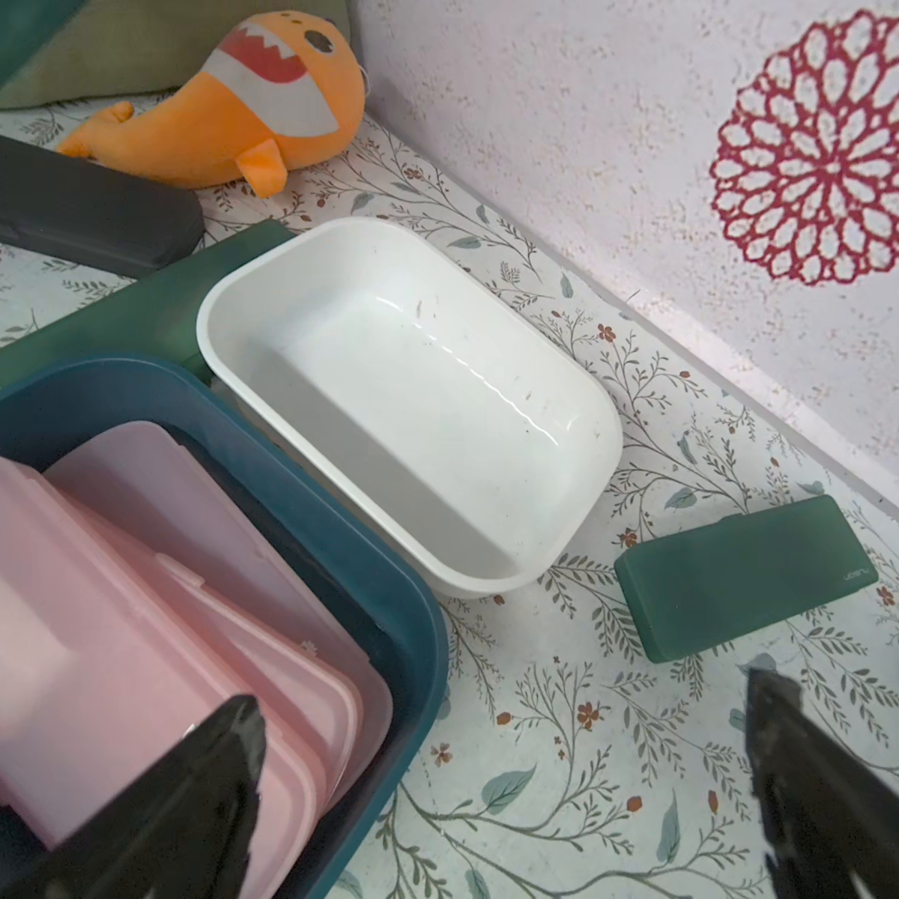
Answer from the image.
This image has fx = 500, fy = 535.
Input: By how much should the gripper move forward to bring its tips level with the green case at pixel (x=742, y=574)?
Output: About 21.2 centimeters.
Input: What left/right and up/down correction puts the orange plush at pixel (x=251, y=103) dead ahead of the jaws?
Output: 19.6 centimeters to the left / 13.1 centimeters up.
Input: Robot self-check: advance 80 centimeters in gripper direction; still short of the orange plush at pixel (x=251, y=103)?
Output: Nope.
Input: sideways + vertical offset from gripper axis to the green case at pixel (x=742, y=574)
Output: 16.2 centimeters to the right / 14.6 centimeters down.
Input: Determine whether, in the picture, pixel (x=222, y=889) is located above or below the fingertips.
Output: Below.
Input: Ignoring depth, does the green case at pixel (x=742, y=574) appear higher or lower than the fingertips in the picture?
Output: Higher.
